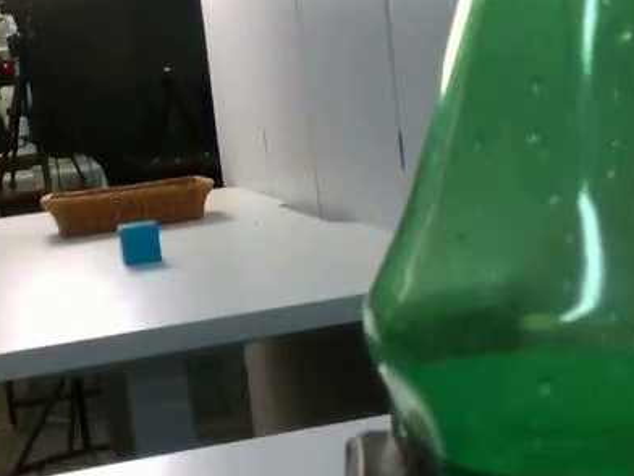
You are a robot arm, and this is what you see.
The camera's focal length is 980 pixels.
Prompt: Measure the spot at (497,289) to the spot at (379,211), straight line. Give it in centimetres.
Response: around 116.8 cm

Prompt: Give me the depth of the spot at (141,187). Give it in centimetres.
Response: around 161.2 cm

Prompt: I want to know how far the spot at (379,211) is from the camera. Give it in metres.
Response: around 1.261 m

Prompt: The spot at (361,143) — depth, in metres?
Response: around 1.281 m

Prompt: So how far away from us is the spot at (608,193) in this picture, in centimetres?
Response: around 9.3 cm

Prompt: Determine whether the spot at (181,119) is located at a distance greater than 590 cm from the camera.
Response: no

